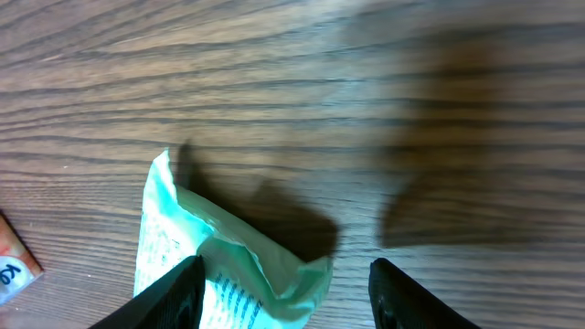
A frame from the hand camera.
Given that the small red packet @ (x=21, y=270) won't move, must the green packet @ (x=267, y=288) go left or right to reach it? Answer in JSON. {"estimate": "left"}
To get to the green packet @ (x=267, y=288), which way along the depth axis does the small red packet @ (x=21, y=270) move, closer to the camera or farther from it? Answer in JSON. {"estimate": "closer"}
